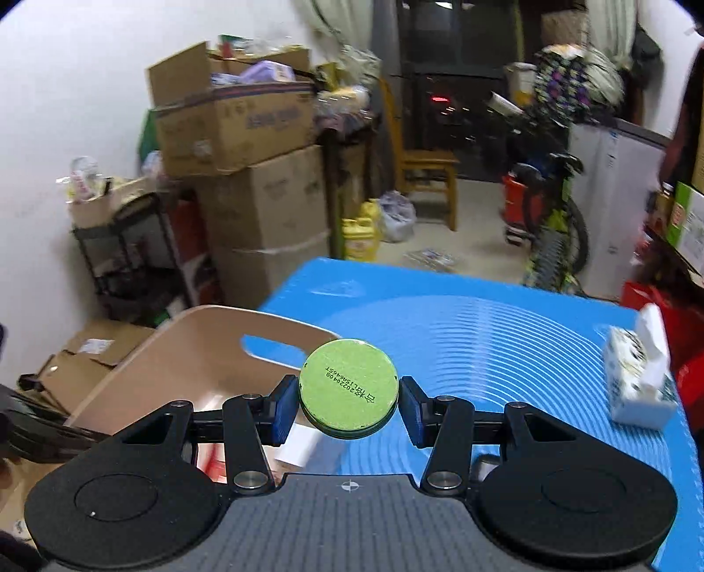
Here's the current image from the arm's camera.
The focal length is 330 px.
Input: Is the round green tin small enough across to fit a 8 centimeters opening?
Output: Yes.
Input: Seen from the camera, which is farther off, the round green tin or the basket?
Output: basket
